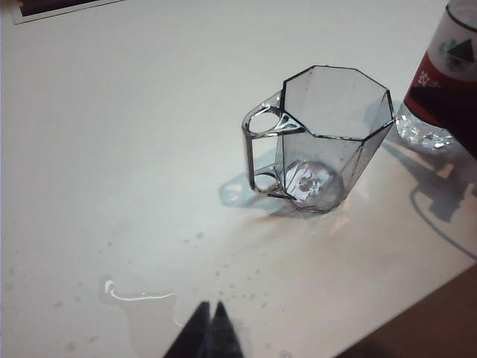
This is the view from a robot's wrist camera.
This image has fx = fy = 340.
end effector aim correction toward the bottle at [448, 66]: 0.172 m right, 0.026 m up
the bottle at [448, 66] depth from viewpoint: 0.275 m
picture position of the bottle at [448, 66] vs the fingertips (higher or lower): higher
